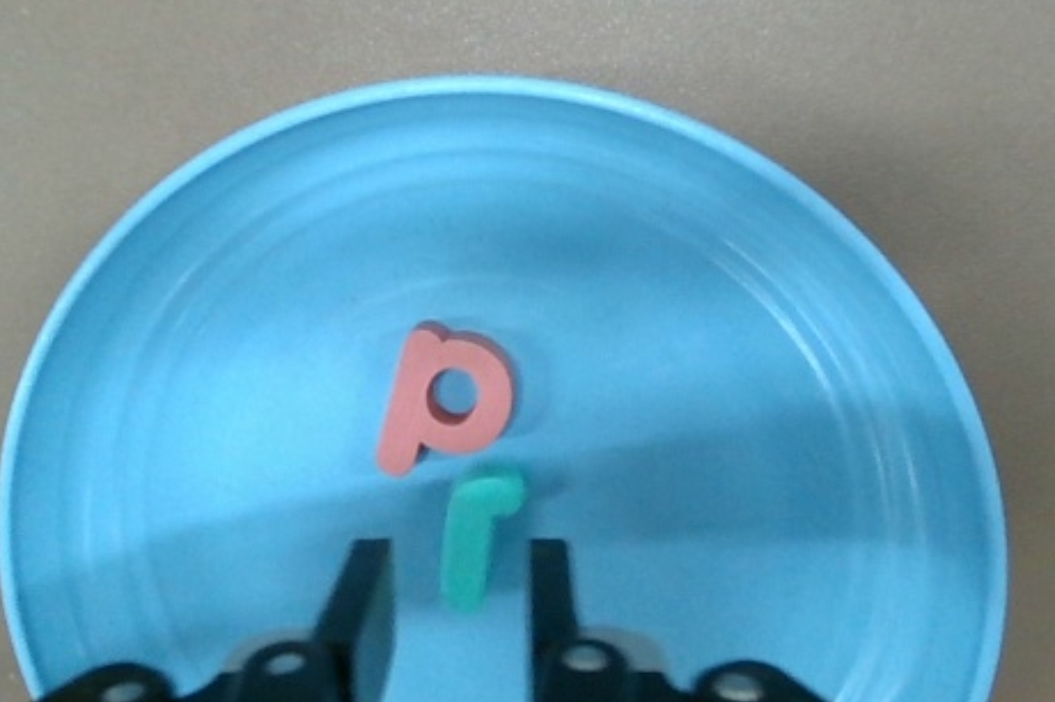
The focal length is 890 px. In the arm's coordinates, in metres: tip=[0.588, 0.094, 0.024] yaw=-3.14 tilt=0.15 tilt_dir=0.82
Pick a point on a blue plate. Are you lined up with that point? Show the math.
Blue plate: at (735, 340)
Going straight down, the gripper lands at: (471, 536)
Gap right in the picture ≈ 0.053 m
Gap up in the picture ≈ 0.041 m
Picture right, in the arm's axes = (cos(yaw), sin(yaw)) = (cos(-3.14), sin(-3.14)) = (-1.000, -0.002)
Picture up, in the arm's axes = (-sin(yaw), cos(yaw)) = (0.002, -1.000)
Move = gap right × picture right + gap up × picture up = 0.053 × (-1.000, -0.002) + 0.041 × (0.002, -1.000) = (-0.053, -0.041) m
New position = tip + move = (0.588, 0.094) + (-0.053, -0.041) = (0.535, 0.053) m
Length of the move = √((-0.053)² + (-0.041)²) = 0.067 m
Lined up (within 0.02 m)? 0.067 ≥ 0.02, so no
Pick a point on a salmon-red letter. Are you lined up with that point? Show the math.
Salmon-red letter: at (443, 402)
Going straight down, the gripper lands at: (471, 536)
Gap right in the picture ≈ -0.006 m
Gap up in the picture ≈ 0.027 m
Picture right, in the arm's axes = (cos(yaw), sin(yaw)) = (cos(-3.14), sin(-3.14)) = (-1.000, -0.002)
Picture up, in the arm's axes = (-sin(yaw), cos(yaw)) = (0.002, -1.000)
Move = gap right × picture right + gap up × picture up = -0.006 × (-1.000, -0.002) + 0.027 × (0.002, -1.000) = (0.006, -0.027) m
New position = tip + move = (0.588, 0.094) + (0.006, -0.027) = (0.594, 0.067) m
Length of the move = √(0.006² + (-0.027)²) = 0.028 m
Lined up (within 0.02 m)? 0.028 ≥ 0.02, so no
